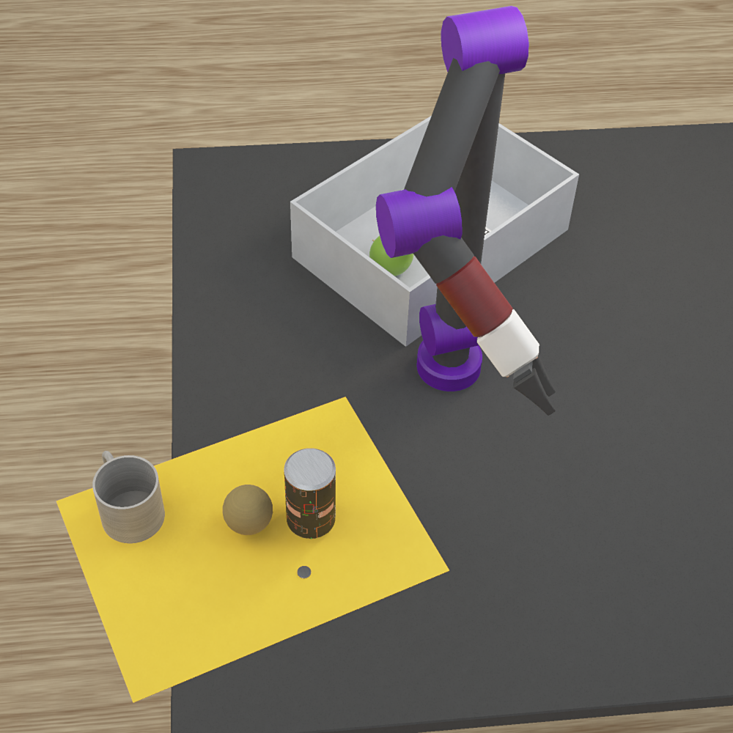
range to point column 564, row 555 ... 5.4 feet.
the ball at pixel column 247, row 509 camera range ... 5.2 feet.
point column 74, row 509 camera depth ... 5.5 feet.
Euclidean point column 316, row 56–the ball at pixel column 247, row 509 ... 8.2 feet.
point column 550, row 239 camera distance ... 6.6 feet.
